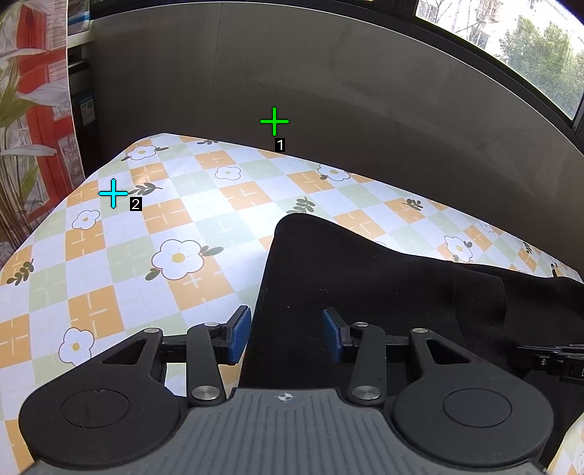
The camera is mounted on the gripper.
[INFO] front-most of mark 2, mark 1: Mark 2
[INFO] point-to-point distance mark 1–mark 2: 0.482 m
